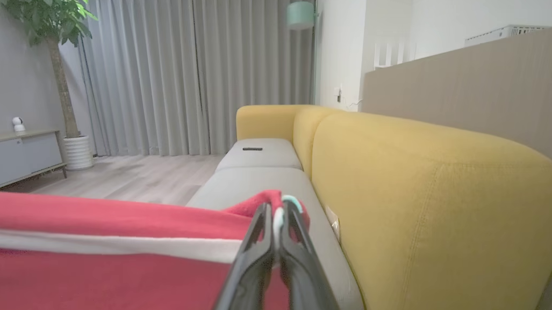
the yellow backrest at x=429, y=216 z-depth: 17 inches
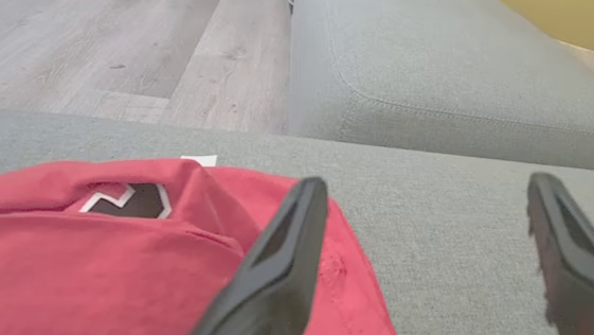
the surface at x=496, y=297 z-depth: 11 inches
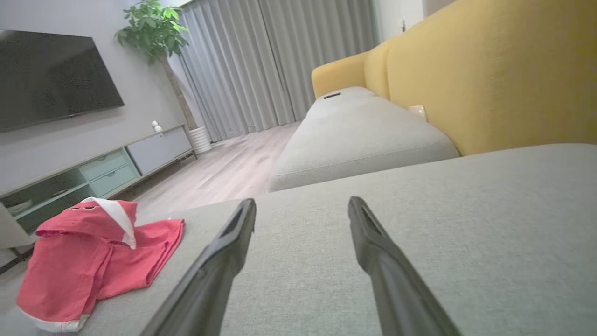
the garment at x=88, y=261 z-depth: 13 inches
